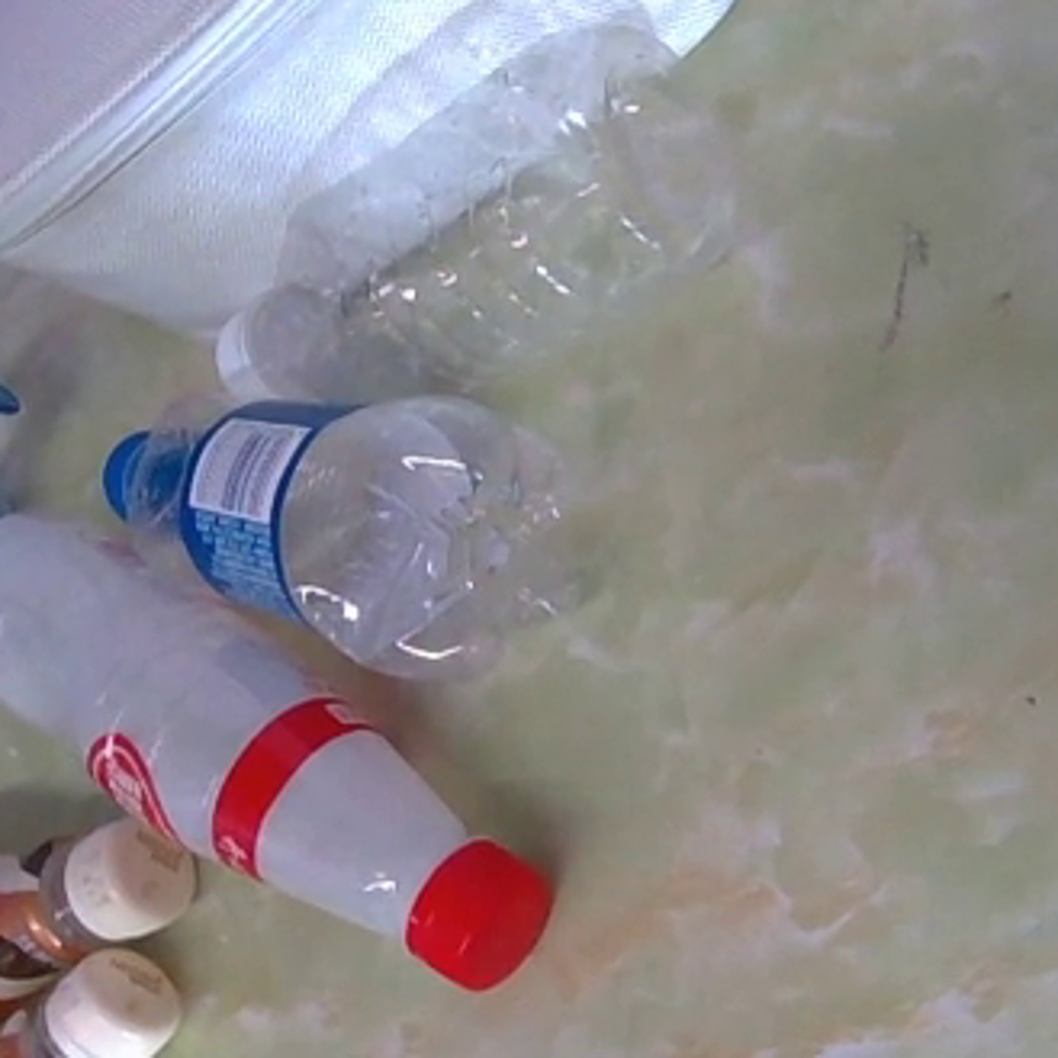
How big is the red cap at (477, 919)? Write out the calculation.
Actual span ~ 2.9 cm
Edges: (441, 974), (517, 859)
Span in pixels = sqrt((517 - 441)**2 + (974 - 859)**2) = 138 px
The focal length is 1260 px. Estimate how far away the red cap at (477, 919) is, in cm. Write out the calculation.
Depth = focal length * actual span / span in pixels = 1260 * 2.9 / 138 = 26.5 cm
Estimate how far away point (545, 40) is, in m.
0.286
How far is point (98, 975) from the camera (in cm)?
33.6
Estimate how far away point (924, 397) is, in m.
0.260
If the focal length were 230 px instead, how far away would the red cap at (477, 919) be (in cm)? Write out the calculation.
Depth = focal length * actual span / span in pixels = 230 * 2.9 / 138 = 4.8 cm
